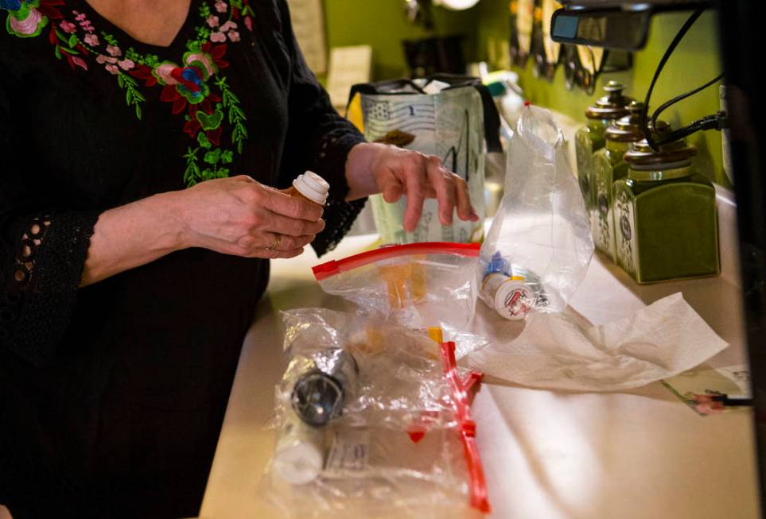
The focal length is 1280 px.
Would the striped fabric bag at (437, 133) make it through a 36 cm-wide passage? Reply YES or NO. YES
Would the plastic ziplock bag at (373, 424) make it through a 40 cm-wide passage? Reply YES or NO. YES
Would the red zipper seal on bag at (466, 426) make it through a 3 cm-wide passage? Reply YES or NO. YES
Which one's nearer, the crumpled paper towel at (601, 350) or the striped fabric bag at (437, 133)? The crumpled paper towel
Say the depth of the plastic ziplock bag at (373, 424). 97.7 cm
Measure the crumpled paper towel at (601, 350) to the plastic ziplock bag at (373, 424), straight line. 24.4 cm
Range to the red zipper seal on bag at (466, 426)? 96.8 cm
